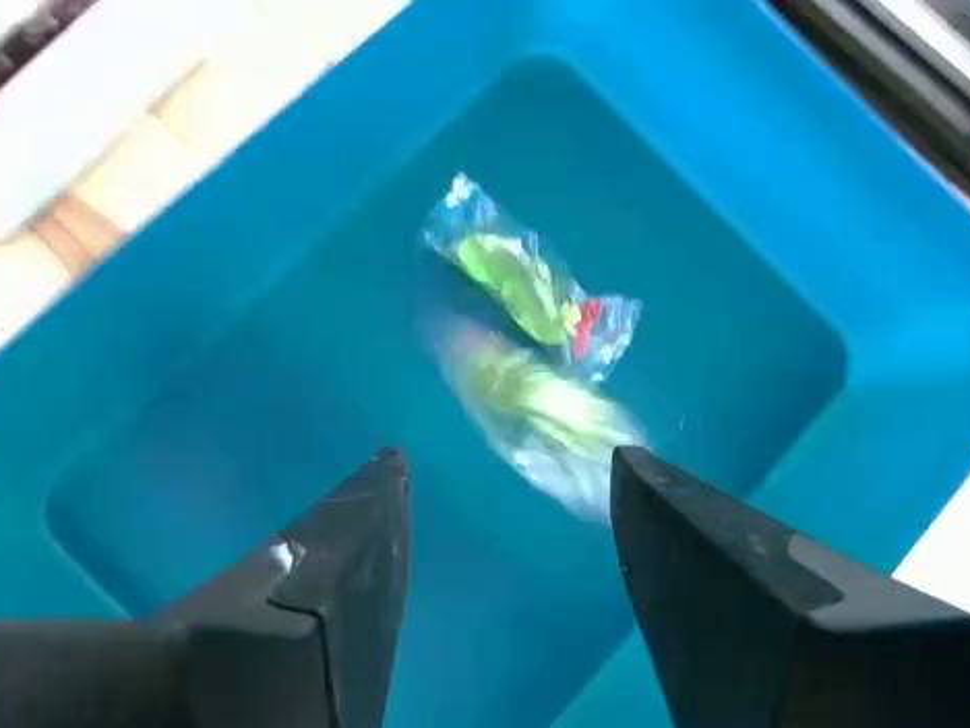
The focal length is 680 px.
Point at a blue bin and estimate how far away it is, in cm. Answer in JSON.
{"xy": [199, 433], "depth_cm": 21.1}
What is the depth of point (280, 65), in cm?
23.2
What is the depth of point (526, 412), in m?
0.22
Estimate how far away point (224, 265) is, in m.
0.20
